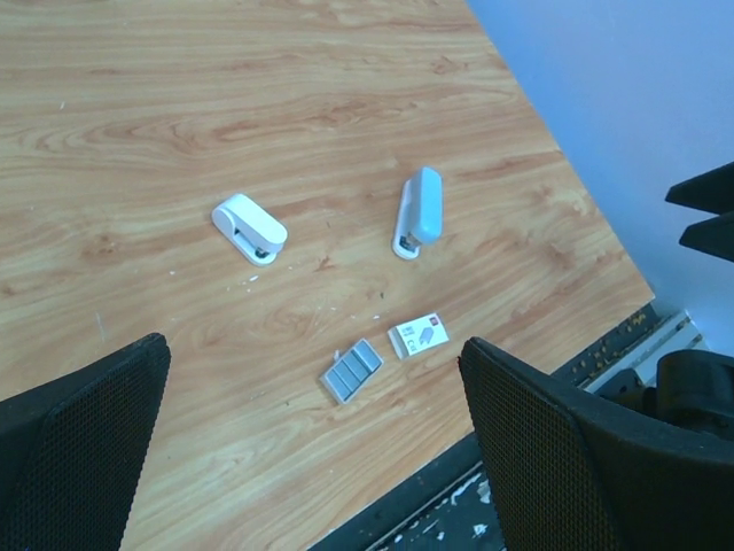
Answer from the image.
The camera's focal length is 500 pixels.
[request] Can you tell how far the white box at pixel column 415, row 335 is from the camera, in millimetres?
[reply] I'd say 469 mm.
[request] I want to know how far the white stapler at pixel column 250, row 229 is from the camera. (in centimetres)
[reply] Looks like 41.5 cm.
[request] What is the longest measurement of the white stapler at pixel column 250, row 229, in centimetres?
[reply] Looks like 6.3 cm.
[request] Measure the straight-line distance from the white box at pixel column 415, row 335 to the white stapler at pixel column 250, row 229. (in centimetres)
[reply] roughly 18.5 cm
